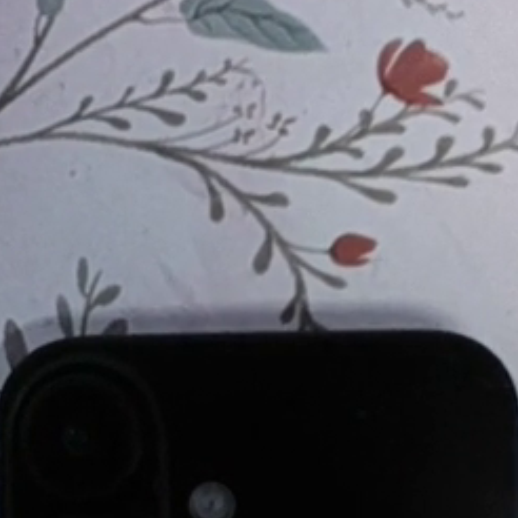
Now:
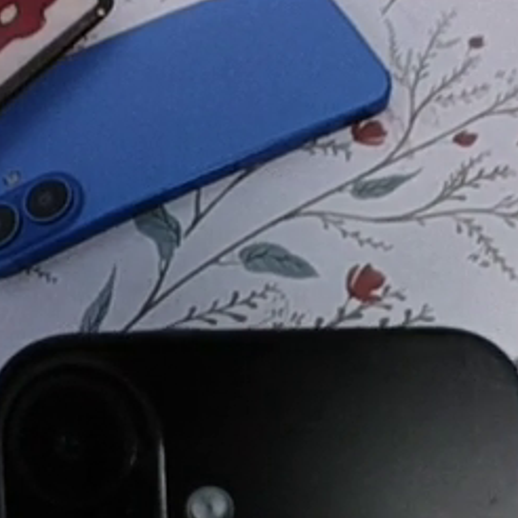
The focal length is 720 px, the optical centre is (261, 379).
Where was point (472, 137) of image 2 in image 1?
out of view
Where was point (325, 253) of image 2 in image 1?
[341, 13]
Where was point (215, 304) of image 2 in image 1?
[129, 93]
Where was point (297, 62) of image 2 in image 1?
out of view
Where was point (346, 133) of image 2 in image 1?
out of view
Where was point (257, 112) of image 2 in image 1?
out of view
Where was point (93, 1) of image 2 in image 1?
out of view
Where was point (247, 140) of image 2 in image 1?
out of view
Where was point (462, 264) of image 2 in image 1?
out of view
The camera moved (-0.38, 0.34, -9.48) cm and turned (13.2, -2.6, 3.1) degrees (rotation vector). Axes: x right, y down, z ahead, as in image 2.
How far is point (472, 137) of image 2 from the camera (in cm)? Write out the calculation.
In image 1: out of view, so can't triangulate
Depth by eye ≈ 21.5 cm
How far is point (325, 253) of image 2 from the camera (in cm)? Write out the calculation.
In image 1: (341, 13)
Lens distortion: too large to triangulate
Depth by eye ≈ 20.7 cm
